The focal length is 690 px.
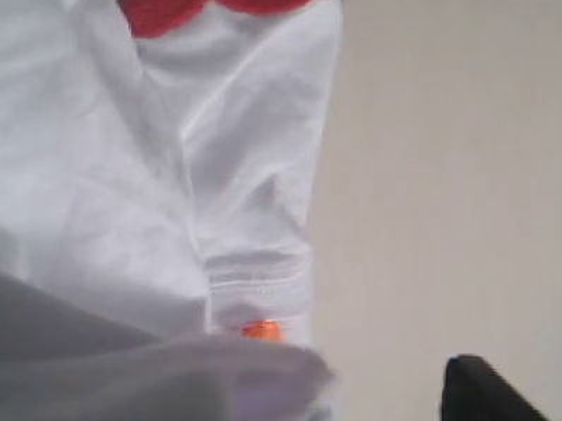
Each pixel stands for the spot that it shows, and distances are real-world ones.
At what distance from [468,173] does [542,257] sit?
160 mm

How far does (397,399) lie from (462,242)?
0.335ft

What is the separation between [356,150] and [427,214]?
7.7 cm

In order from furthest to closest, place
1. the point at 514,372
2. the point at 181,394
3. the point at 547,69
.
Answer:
the point at 514,372 > the point at 547,69 > the point at 181,394

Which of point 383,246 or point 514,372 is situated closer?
point 383,246

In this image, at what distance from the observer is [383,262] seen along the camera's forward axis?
0.329m

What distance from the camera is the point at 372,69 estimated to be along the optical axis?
10.41 inches

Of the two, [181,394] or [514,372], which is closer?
[181,394]

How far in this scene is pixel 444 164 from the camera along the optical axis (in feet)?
1.080

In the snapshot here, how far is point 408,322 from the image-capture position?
0.373 meters

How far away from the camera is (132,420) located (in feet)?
0.305

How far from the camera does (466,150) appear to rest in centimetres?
33.9

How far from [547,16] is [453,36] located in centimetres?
7.8

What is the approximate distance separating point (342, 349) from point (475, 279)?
0.384 ft

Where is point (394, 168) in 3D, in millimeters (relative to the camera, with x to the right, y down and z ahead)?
(50, -18, 303)

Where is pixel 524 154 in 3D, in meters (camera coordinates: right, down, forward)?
(0.137, -0.031, 0.384)

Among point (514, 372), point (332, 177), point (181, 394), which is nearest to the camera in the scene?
point (181, 394)

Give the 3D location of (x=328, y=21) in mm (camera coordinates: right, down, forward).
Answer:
(13, -51, 190)

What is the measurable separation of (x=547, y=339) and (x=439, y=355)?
184 mm

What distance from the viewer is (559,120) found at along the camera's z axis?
1.305ft

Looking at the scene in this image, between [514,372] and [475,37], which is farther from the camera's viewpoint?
[514,372]

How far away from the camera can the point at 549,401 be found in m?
0.654

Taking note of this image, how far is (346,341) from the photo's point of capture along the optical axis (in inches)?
13.22
